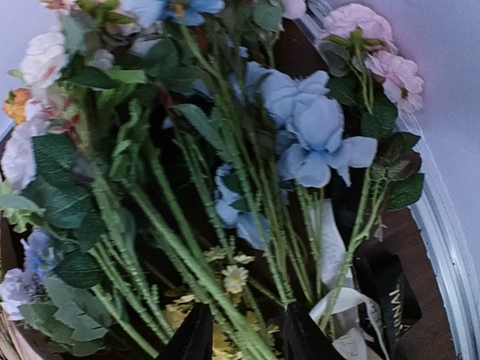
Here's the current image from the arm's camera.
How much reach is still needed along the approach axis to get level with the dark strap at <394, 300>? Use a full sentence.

Along where the gripper points, the separation between its tips and the dark strap at <394, 300> is 46 millimeters.

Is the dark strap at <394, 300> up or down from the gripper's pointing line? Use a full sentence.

To aim directly at the dark strap at <394, 300>, the end effector must shift, in its own frame, down.

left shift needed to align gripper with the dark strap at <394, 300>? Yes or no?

No.

